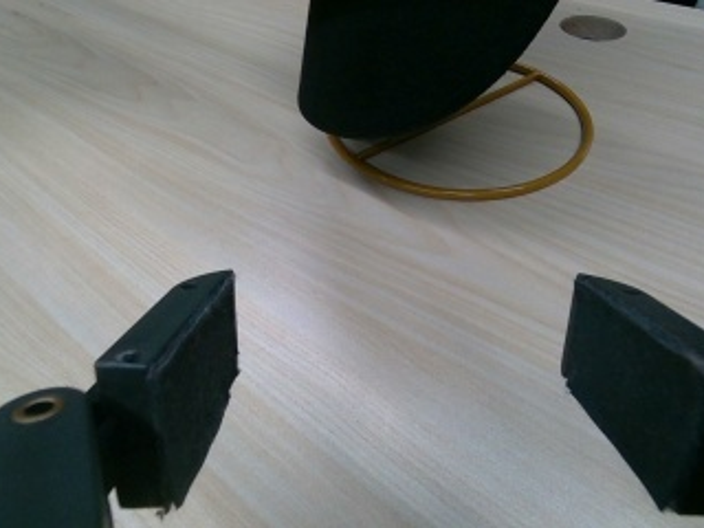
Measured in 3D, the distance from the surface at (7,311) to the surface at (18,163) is 11.9 cm.
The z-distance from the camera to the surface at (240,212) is 24.4 cm.
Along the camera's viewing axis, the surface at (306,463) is 15.8 cm out.
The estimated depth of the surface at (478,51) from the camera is 16.0 cm.
